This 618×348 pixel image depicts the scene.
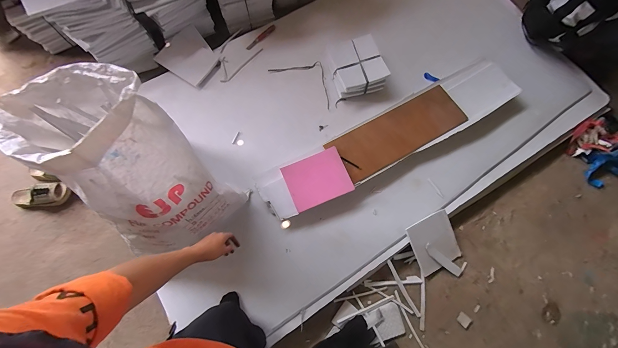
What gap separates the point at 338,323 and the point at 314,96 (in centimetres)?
105.0

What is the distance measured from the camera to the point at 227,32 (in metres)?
1.545

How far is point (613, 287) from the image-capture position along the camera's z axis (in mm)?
1245

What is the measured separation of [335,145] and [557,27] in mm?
1332

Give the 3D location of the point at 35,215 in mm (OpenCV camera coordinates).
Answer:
(-1236, 186, 1236)

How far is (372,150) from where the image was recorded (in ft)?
4.258

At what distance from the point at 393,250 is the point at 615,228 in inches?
44.01

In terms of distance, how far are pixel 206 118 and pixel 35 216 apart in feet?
2.875

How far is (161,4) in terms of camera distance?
128.4cm

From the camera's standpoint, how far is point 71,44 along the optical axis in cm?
144.6

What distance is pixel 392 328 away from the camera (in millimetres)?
1143

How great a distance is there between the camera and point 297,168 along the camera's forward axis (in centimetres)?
121.1

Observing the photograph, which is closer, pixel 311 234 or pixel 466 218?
pixel 311 234

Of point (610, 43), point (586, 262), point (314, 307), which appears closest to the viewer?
point (314, 307)

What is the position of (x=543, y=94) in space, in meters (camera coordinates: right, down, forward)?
(1.233, -0.420, 1.442)

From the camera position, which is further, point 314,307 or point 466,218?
point 466,218

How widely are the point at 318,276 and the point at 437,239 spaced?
56.1 cm

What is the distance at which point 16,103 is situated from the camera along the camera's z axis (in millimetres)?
693

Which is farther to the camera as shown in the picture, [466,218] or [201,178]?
[466,218]

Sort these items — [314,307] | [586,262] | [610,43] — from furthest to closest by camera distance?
[610,43] > [586,262] > [314,307]

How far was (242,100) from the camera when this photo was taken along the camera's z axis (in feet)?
4.468

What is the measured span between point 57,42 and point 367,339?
6.770ft

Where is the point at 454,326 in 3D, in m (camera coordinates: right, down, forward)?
(0.627, 0.656, 1.178)
